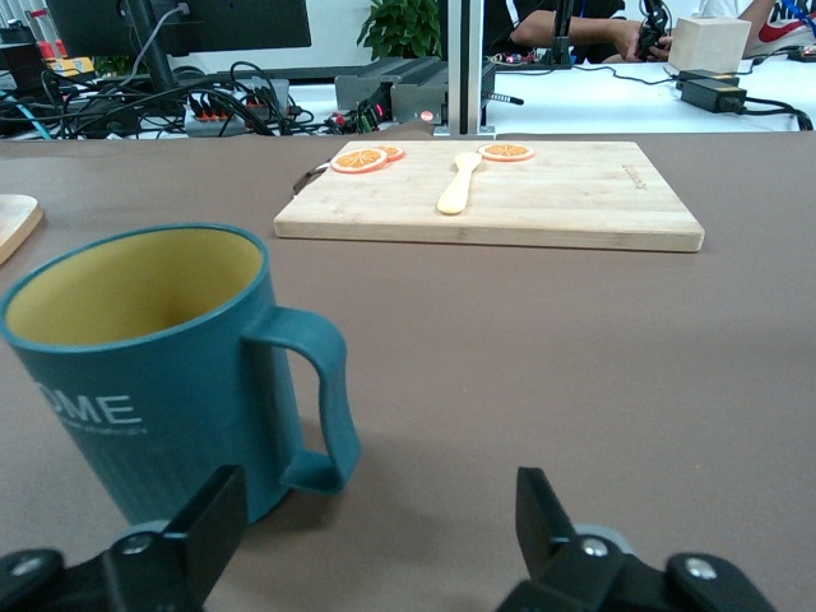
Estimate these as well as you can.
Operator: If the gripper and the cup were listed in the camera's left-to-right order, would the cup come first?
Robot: yes
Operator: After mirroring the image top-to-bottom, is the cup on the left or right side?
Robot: left
